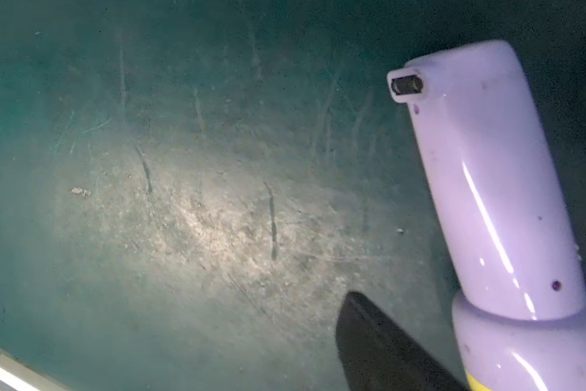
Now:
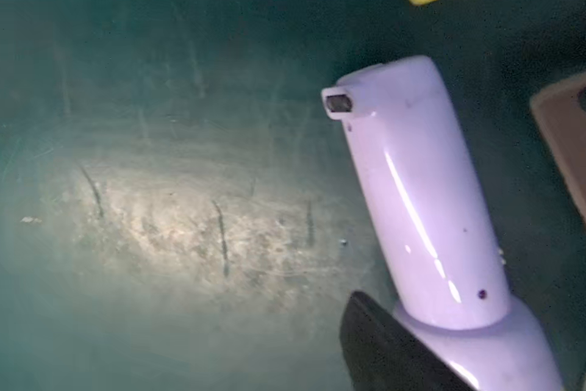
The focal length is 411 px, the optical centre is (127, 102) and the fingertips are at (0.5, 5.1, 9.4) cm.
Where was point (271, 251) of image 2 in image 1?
[322, 236]
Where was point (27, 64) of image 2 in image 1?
[85, 41]
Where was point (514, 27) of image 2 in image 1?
out of view
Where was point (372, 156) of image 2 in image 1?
[439, 140]
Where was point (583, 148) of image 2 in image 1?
out of view
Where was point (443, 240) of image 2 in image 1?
[514, 229]
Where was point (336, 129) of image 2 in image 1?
[400, 113]
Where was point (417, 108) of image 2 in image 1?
[492, 91]
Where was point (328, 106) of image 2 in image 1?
[394, 89]
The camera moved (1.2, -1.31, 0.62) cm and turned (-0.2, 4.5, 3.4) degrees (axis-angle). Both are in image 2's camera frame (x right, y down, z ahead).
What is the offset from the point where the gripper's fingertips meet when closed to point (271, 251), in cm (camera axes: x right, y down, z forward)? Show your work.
In image 1: (322, 236)
Lens distortion: small
Without the rotation = (322, 236) rotated by (0.2, -4.5, -3.4) degrees = (291, 219)
Shift in y = 219 − 251 = -32 px
Pixels from centre = 219 − 102 = 117 px
Depth = (focal length × move down − pixels from centre × move ahead) ÷ shift = (411 × (-1.31) − 117 × 0.62) ÷ (-32) = (-538.41 − 72.54) ÷ (-32) = -610.95 ÷ (-32) = 19.1 cm
Right of the camera ≈ 6.7 cm
Down from the camera ≈ 6.5 cm
From the fingertips = (right, down, depth) − fingertips = (6.7, 6.5, 19.1) − (0.5, 5.1, 9.4) = (6.2, 1.4, 9.7) cm
Between the fingers? no
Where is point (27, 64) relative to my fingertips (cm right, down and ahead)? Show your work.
In image 1: (85, 41)
Lens distortion: small, but non-square pixels can throw off triangulation
Estimated depth ≈ 24.5 cm
Right of the camera ≈ -6.0 cm
Down from the camera ≈ -2.1 cm
From the fingertips = (right, down, depth) − fingertips = (-6.0, -2.1, 24.5) − (0.5, 5.1, 9.4) = (-6.5, -7.2, 15.1) cm
Between the fingers? no
